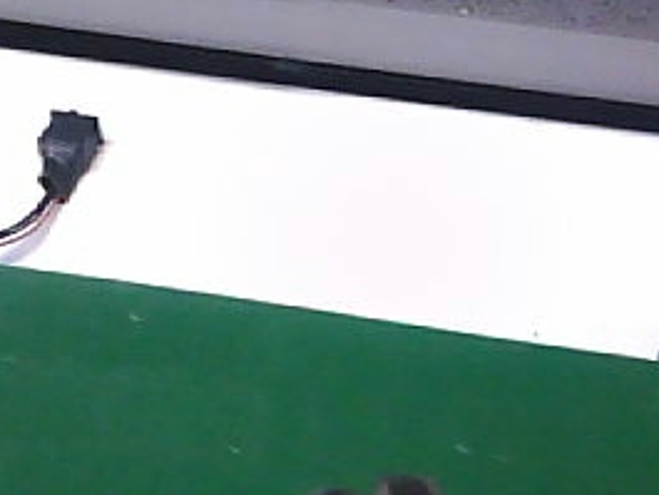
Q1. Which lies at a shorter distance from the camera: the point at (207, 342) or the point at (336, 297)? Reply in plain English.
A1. Of the point at (207, 342) and the point at (336, 297), nearest the camera position is the point at (207, 342).

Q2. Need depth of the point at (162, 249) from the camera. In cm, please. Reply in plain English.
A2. The camera sees the point at (162, 249) at a depth of 47.6 cm.

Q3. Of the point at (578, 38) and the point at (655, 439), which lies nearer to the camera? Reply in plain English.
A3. Between the point at (578, 38) and the point at (655, 439), the one that comes first in depth is the point at (655, 439).

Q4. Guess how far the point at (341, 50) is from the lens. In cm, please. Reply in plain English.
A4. By my estimate, the point at (341, 50) is 53.0 cm from the camera.

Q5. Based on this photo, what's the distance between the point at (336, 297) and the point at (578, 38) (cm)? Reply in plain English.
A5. Between the point at (336, 297) and the point at (578, 38), the distance is 14.8 cm.

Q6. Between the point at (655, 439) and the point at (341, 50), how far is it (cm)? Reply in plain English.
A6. From the point at (341, 50) to the point at (655, 439) it is 25.3 cm.

